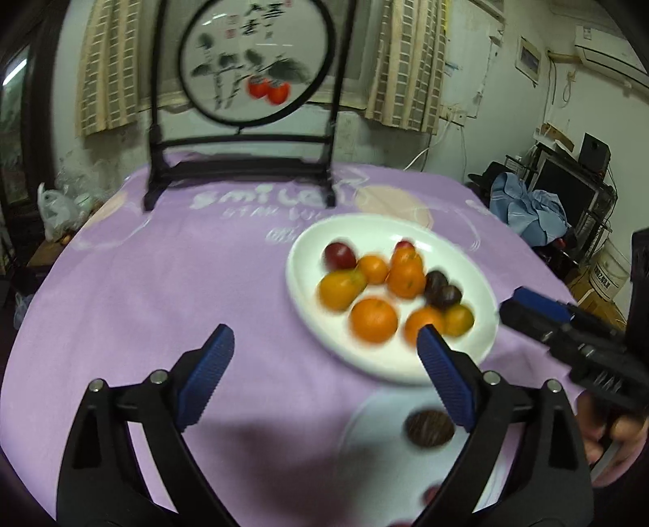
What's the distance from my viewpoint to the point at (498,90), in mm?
906 mm
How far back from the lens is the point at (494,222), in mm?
490 mm
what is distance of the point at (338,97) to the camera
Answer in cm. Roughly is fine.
38 cm
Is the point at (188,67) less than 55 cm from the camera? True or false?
true
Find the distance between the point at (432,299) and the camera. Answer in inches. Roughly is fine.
10 in
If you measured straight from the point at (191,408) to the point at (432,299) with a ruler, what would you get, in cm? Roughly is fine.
25 cm
